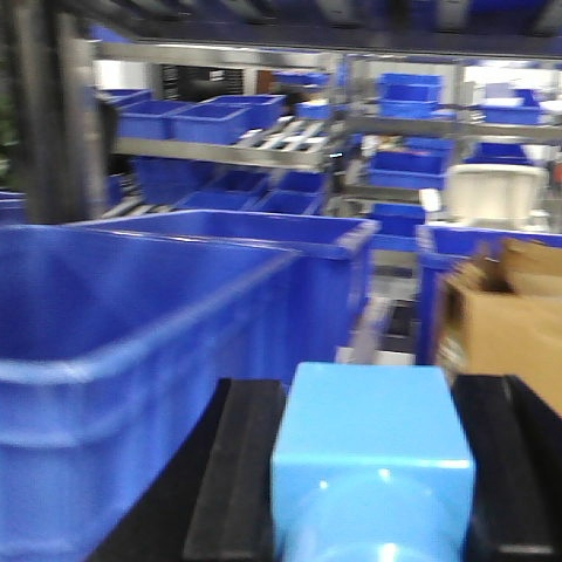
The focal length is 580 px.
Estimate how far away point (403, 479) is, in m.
0.086
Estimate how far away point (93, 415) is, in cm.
24.2
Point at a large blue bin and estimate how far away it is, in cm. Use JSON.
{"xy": [116, 328], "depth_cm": 69.0}
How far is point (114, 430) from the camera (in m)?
0.259
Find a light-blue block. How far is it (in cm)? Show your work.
Pixel: (374, 463)
Edge pixels: (272, 462), (473, 462)
Span in the image = 473 - 272 = 201 px
Physical span ~ 3.0 cm
Depth = focal length * physical span / span in the image = 580 * 3.0 / 201 = 8.7 cm
